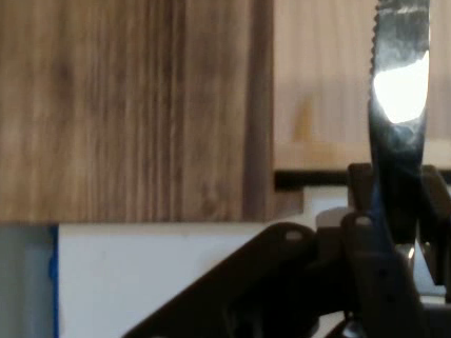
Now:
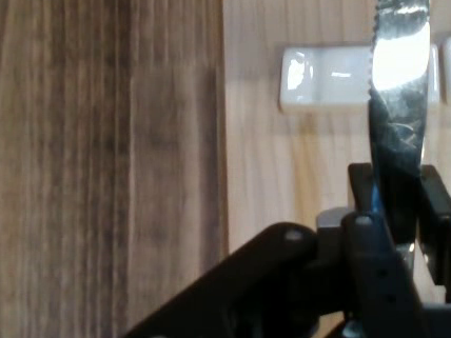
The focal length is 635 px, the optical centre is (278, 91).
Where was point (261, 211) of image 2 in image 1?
[298, 8]
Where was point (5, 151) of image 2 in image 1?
out of view
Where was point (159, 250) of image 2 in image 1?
out of view
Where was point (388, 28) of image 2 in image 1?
moved
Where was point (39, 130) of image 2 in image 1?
out of view
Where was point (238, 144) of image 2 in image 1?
out of view
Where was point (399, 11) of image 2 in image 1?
moved
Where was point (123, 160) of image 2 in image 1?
out of view
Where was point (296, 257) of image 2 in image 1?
on the gripper
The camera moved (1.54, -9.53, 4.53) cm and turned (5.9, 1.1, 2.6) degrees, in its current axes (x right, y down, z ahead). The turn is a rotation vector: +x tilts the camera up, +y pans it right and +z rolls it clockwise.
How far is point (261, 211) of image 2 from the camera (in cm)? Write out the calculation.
Same point in image 1: (298, 8)
Lens distortion: small
With the camera's turn undone = (298, 8) rotated by (-5.9, -1.1, -2.6) degrees = (283, 73)
Parallax in y = 73 - 211 = -138 px
Pixels from centre = 73 - 91 = -18 px
Depth = (focal length * move down - pixels from centre * move ahead) / parallax = (635 * (-9.53) - (-18) * 4.53) / (-138) = (-6051.55 - (-81.54)) / (-138) = -5970.01 / (-138) = 43.3 cm
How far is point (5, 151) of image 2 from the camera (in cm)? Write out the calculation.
Same point in image 1: out of view, so can't triangulate
Depth by eye ≈ 35.2 cm
